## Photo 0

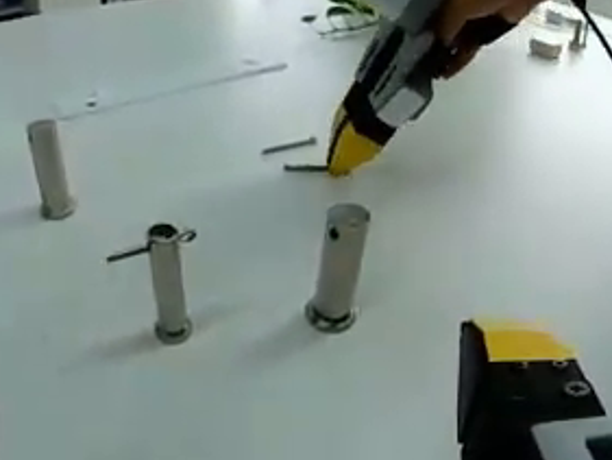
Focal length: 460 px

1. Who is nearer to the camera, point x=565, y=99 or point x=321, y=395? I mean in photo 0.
Point x=321, y=395.
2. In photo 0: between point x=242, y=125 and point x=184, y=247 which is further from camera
Point x=242, y=125.
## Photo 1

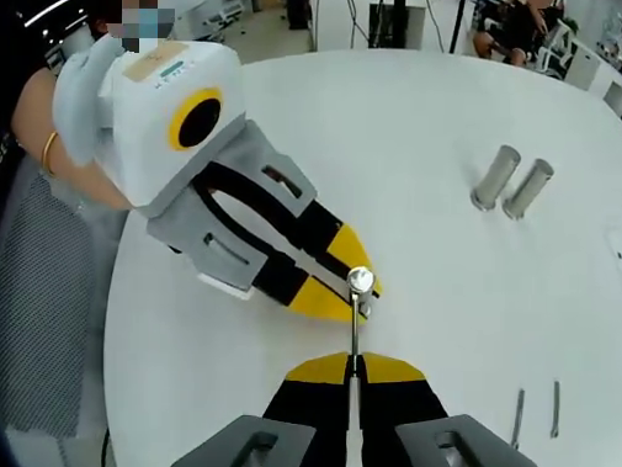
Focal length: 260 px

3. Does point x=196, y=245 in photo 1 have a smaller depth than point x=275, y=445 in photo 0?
Yes.
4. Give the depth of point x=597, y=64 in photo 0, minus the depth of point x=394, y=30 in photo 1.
0.195 m.
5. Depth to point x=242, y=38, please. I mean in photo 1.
2.741 m.
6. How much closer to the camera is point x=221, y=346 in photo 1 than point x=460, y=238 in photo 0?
0.130 m.
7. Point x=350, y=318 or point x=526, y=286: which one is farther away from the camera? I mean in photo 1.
Point x=526, y=286.
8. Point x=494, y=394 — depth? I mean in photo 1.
0.124 m.
